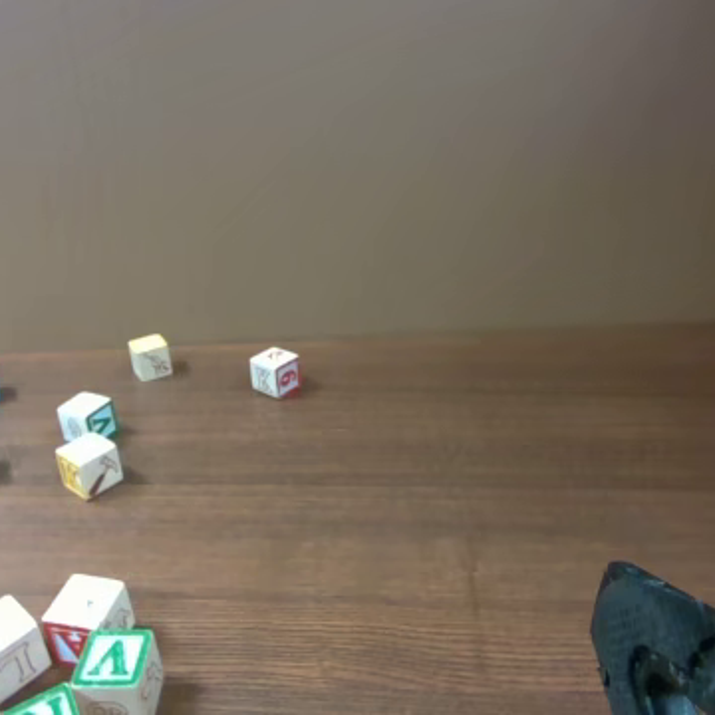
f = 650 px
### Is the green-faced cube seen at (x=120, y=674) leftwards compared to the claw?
Yes.

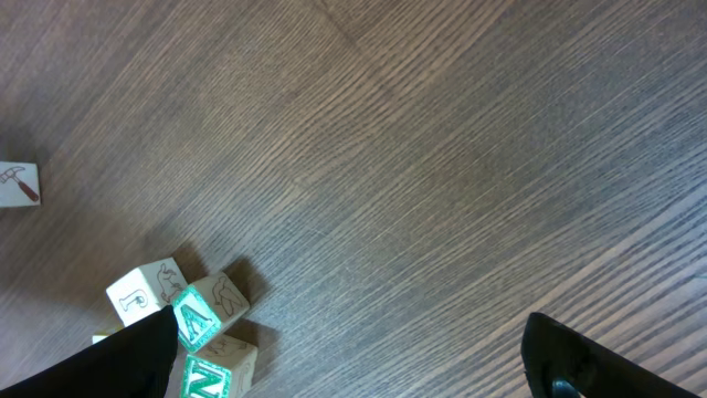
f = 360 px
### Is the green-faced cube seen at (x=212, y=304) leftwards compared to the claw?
Yes.

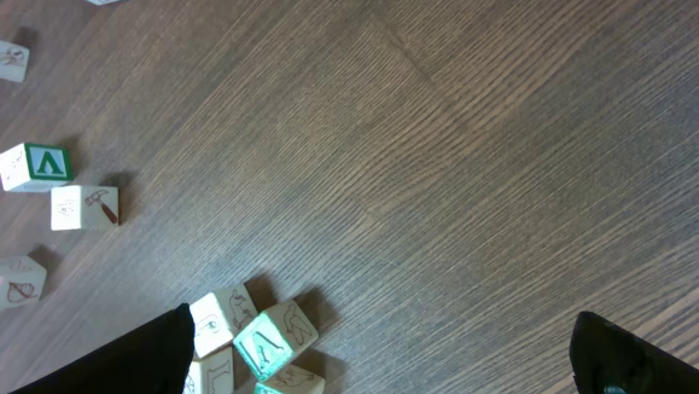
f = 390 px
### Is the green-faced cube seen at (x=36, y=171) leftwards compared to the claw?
Yes.

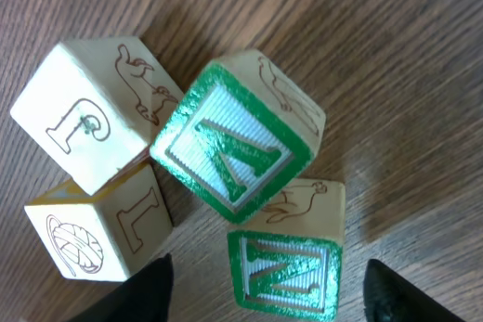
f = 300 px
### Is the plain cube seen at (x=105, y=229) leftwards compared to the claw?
Yes.

